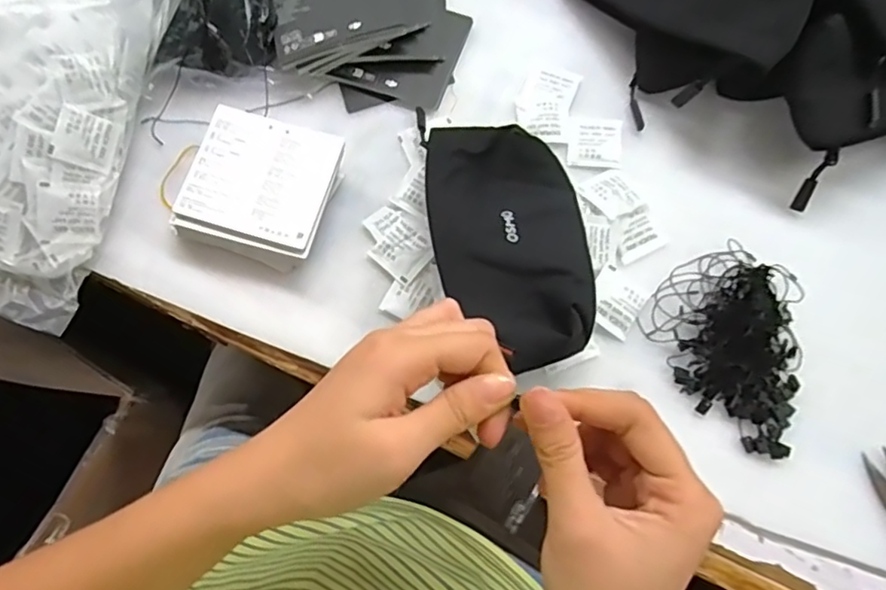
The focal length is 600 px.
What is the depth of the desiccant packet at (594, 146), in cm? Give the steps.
Opposite edges: (566, 143), (622, 143)
Actual span ~ 4.2 cm
Apparent span = 622 - 566 = 56 px
Depth = focal length * actual span / apparent span = 600 * 4.2 / 56 = 45.0 cm
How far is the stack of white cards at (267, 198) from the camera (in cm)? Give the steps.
Opposite edges: (191, 163), (325, 210)
Actual span ~ 10.5 cm
Apparent span = sqrt((325 - 191)**2 + (210 - 163)**2) = 142 px
Depth = focal length * actual span / apparent span = 600 * 10.5 / 142 = 44.4 cm
